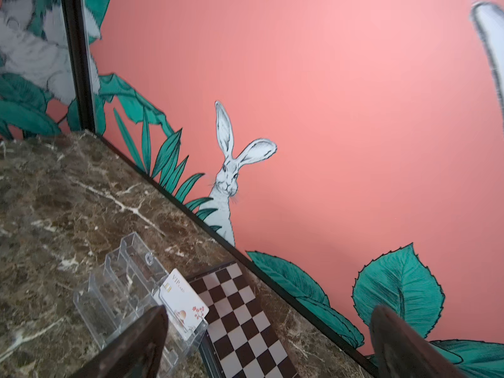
Question: If the gripper closed right now aiming at the white credit card at (x=176, y=294), on which side of the gripper, from the camera's view, would the white credit card at (x=176, y=294) be left behind, left or right?
Answer: left

Question: If the white credit card at (x=176, y=294) were knocked straight sideways toward the closer of the photo's left and right edges, which edge would it head for, right or left?
Answer: left

